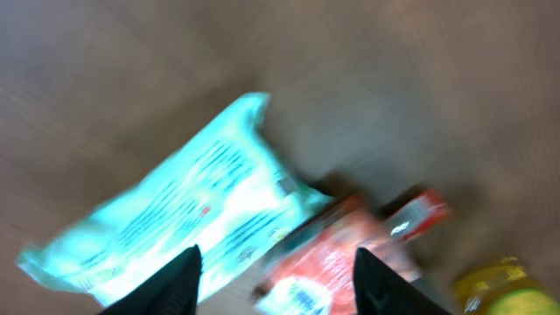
**What's the range from the camera to the spot at pixel column 335, row 153? Roughly is fine. Say it as you would aloud.**
One hundred forty-nine millimetres

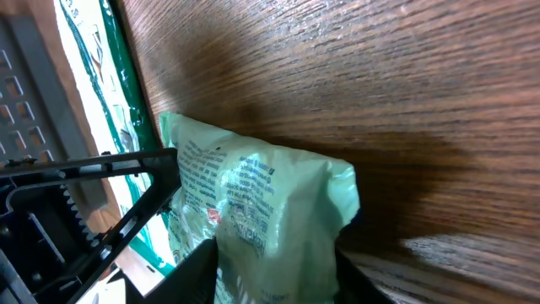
**What's the range from the camera to the spot at pixel column 219, row 74? Roughly is fine. Say it as you would aloud.**
One hundred twelve millimetres

